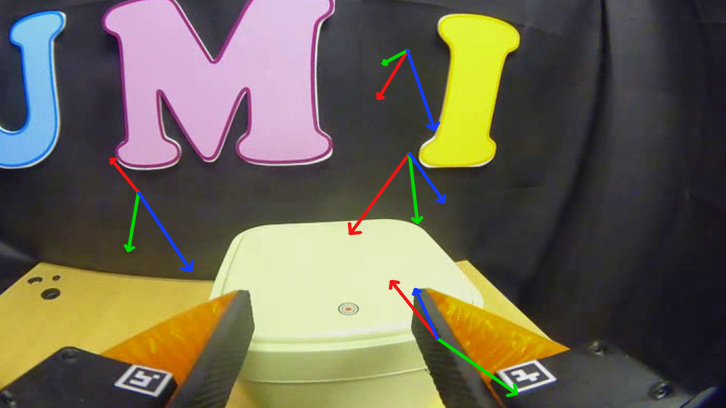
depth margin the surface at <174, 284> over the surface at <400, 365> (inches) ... 16.5
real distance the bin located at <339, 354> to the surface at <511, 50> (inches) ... 21.2
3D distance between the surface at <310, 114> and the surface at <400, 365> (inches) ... 15.1
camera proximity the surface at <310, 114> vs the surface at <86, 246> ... surface at <310, 114>
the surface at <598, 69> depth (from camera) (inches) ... 20.5
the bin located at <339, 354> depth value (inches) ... 8.0
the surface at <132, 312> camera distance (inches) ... 20.7
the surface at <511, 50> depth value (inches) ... 18.3
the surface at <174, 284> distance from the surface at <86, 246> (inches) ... 8.9
